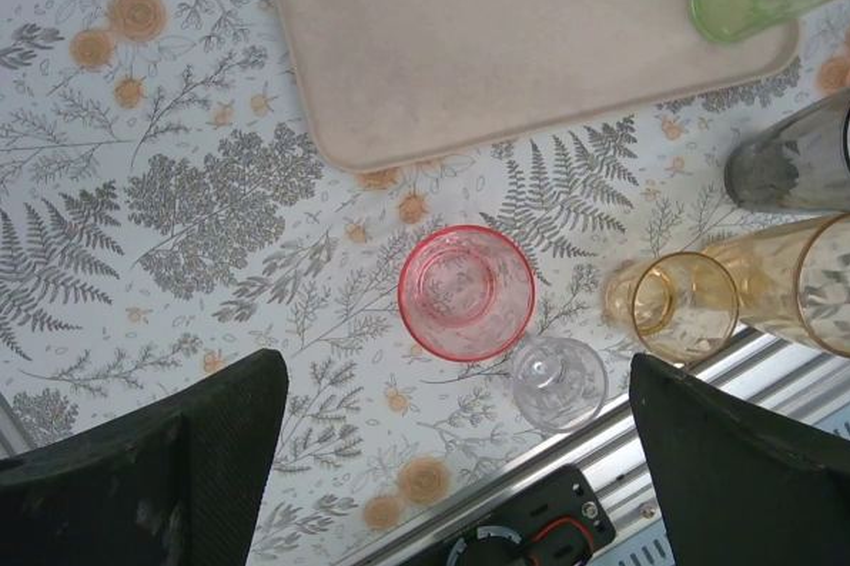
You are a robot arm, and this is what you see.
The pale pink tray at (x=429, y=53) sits 33 centimetres from the gripper's fingertips.
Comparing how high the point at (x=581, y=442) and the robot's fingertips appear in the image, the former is lower.
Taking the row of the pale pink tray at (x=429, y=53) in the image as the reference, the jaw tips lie below it.
